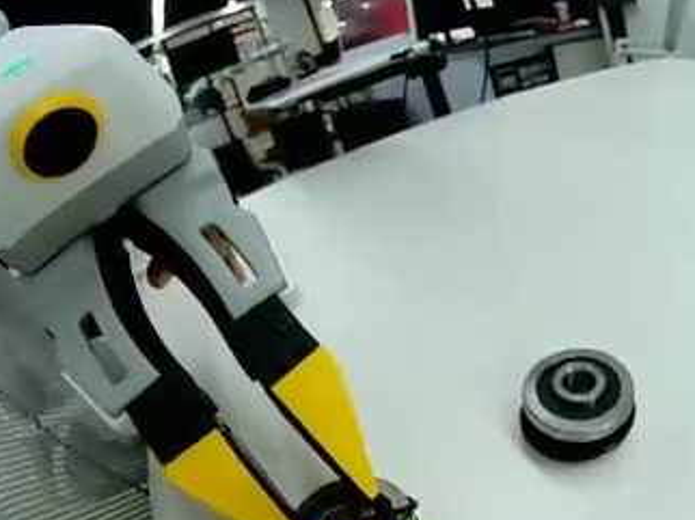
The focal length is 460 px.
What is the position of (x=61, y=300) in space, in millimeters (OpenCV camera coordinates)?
(-94, 12, 129)

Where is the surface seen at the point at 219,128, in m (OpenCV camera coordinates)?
(-1.049, -1.101, 3.574)

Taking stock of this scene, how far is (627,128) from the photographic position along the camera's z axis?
1.372 ft

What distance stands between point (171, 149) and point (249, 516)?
4.52 inches

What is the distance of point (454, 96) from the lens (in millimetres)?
1910

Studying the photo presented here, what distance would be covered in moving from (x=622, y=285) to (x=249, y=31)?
5.036 m

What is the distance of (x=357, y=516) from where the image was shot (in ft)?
0.409

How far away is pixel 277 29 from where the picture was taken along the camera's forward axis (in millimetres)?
4465

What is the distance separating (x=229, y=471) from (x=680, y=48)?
2392 mm

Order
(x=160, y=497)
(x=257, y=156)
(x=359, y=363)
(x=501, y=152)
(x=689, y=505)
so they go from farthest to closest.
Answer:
(x=257, y=156)
(x=501, y=152)
(x=359, y=363)
(x=160, y=497)
(x=689, y=505)

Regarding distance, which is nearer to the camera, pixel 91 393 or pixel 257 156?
pixel 91 393

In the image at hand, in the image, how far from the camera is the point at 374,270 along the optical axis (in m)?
0.299

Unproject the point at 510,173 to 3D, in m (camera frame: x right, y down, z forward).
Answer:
(0.143, -0.078, 0.380)

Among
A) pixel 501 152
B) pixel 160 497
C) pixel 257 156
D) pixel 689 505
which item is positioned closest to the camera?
pixel 689 505

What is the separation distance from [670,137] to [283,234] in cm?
40.1

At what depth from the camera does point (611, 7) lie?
70.97 inches

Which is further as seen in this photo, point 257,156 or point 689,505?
point 257,156

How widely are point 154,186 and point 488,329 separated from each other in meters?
0.163

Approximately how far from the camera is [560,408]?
138 mm

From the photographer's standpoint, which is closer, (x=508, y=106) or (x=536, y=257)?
(x=536, y=257)

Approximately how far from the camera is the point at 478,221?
31.8 cm

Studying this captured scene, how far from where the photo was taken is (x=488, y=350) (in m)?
0.201

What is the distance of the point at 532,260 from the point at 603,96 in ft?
1.576
